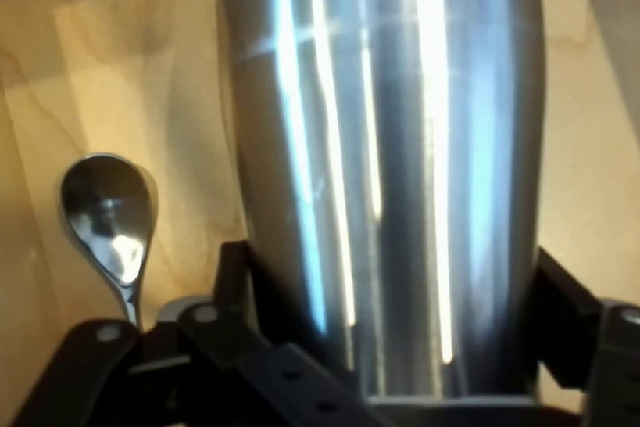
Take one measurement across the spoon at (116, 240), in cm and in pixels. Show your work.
Physical span ≈ 2.3 cm
Opposite edges: (78, 248), (152, 233)
Span in pixels = sqrt((152 - 78)^2 + (248 - 233)^2) = 76 px
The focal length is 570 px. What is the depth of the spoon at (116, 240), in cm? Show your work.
Distance = focal length * physical span / span in pixels = 570 * 2.3 / 76 = 17.2 cm
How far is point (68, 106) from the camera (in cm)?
19.2
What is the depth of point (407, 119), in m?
0.126
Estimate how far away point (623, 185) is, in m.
0.204
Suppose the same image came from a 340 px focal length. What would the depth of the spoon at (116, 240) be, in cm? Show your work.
Distance = focal length * physical span / span in pixels = 340 * 2.3 / 76 = 10.3 cm
